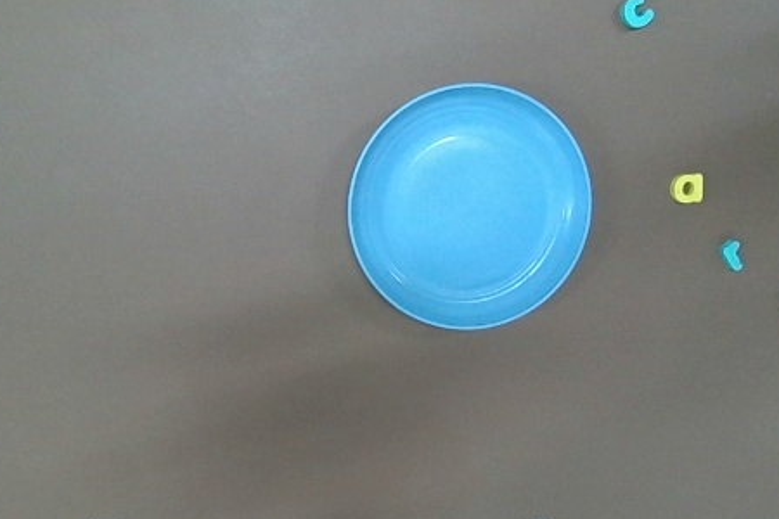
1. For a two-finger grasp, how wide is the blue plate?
I'd put it at 0.197 metres.
